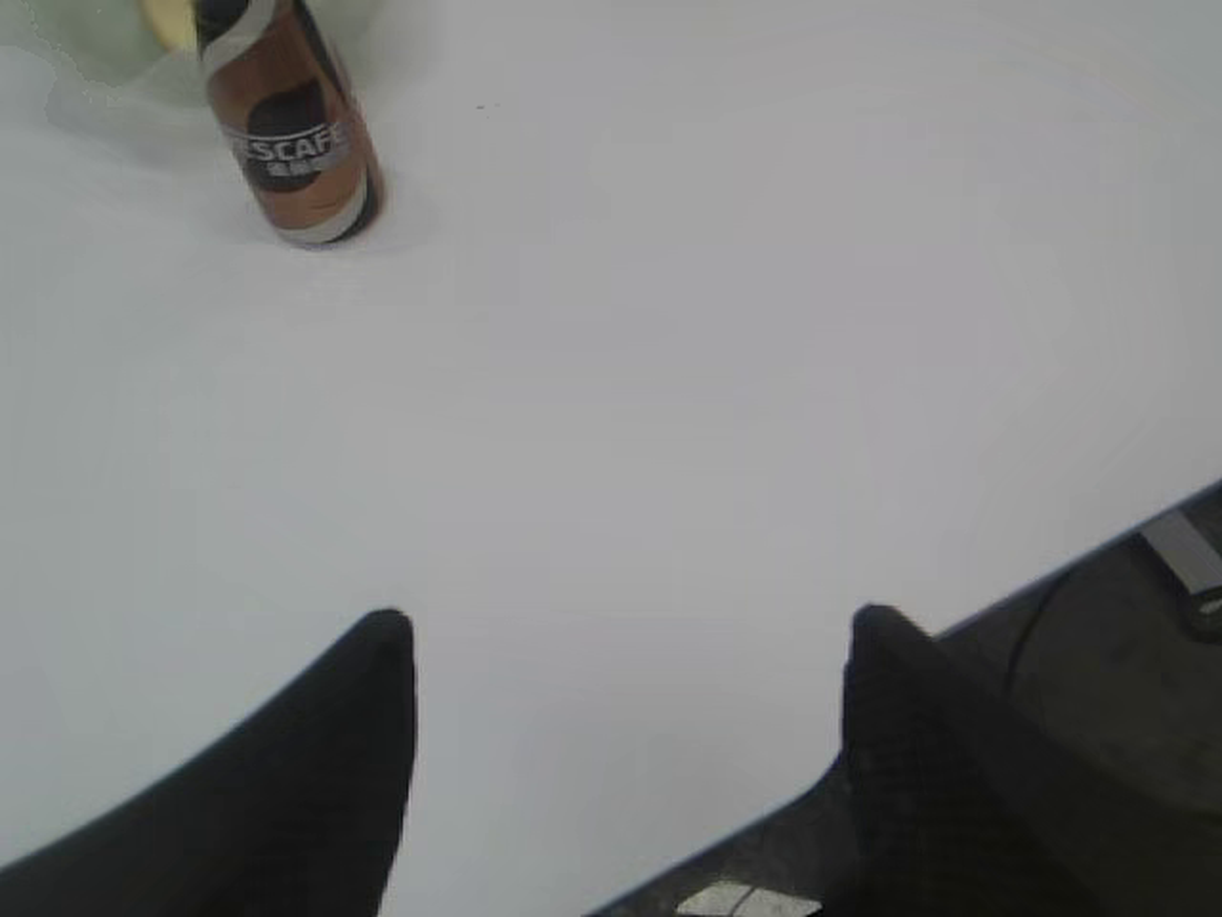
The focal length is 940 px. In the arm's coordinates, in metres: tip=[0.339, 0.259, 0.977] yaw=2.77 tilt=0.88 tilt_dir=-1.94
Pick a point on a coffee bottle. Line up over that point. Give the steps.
Coffee bottle: at (281, 100)
Spot straight below the gripper: (620, 846)
Gap right in the picture ≈ -0.131 m
Gap up in the picture ≈ 0.256 m
Picture right, in the arm's axes = (cos(yaw), sin(yaw)) = (cos(2.77), sin(2.77)) = (-0.932, 0.363)
Picture up, in the arm's axes = (-sin(yaw), cos(yaw)) = (-0.363, -0.932)
Move = gap right · picture right + gap up · picture up = -0.131 · (-0.932, 0.363) + 0.256 · (-0.363, -0.932) = (0.029, -0.286) m
New position = tip + move = (0.339, 0.259) + (0.029, -0.286) = (0.368, -0.027) m
Length of the move = √(0.029² + (-0.286)²) = 0.287 m
Lined up before moving (within 0.02 m)? 0.287 ≥ 0.02, so no
